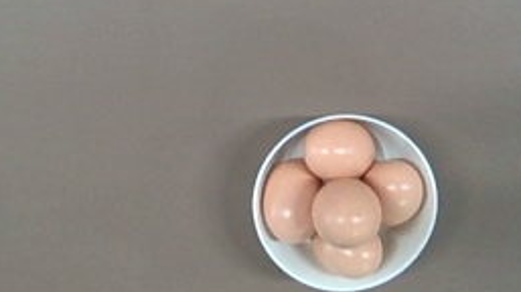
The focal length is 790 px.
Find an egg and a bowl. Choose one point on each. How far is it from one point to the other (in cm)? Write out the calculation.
Egg: pixel (339, 147), depth ~ 49.7 cm
Bowl: pixel (402, 244), depth ~ 51.6 cm
Offset across the image ~ 8.0 cm
Depth offset = 51.6 - 49.7 = 1.9 cm
Straight-line distance = sqrt(offset across the image**2 + depth offset**2) = sqrt(8.0**2 + 1.9**2) = 8.2 cm
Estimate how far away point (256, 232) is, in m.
0.555
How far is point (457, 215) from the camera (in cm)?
55.1
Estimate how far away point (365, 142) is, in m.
0.503
